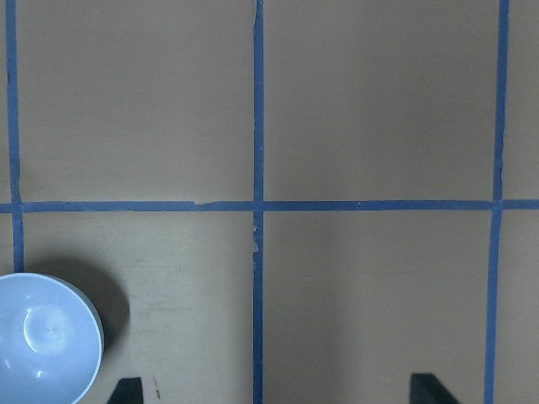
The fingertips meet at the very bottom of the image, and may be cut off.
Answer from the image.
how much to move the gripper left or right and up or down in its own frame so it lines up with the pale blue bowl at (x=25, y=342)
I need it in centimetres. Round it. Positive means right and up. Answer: (-23, -9)
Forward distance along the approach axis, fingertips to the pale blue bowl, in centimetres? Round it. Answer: 27
